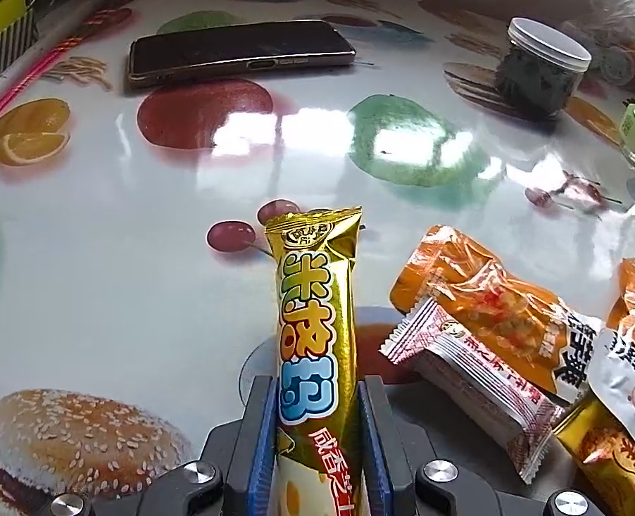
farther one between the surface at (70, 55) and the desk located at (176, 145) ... surface at (70, 55)
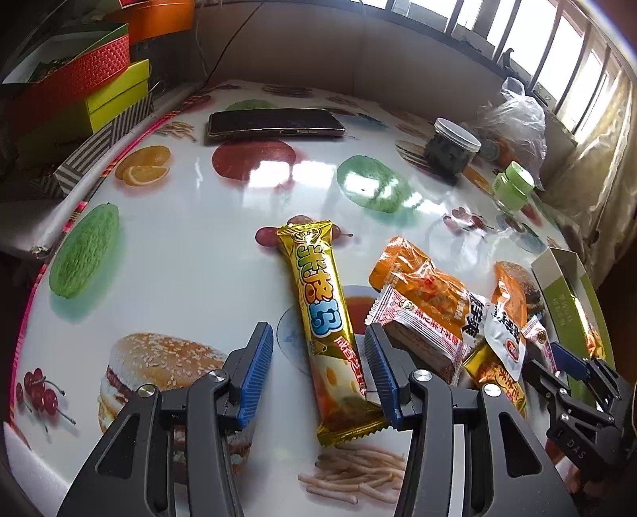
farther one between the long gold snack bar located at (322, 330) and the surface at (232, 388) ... long gold snack bar located at (322, 330)
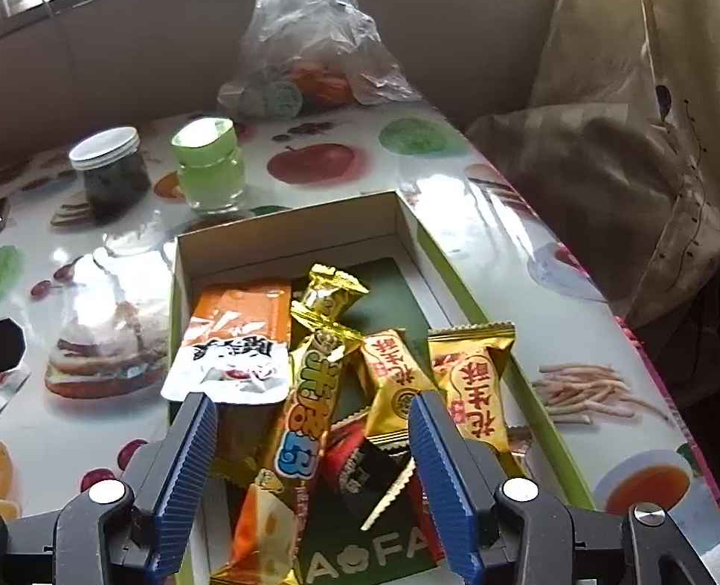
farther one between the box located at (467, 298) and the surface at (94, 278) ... surface at (94, 278)
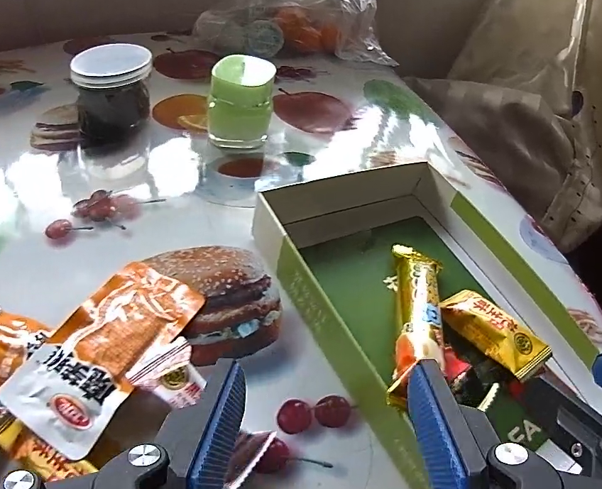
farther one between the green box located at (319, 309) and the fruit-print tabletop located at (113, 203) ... fruit-print tabletop
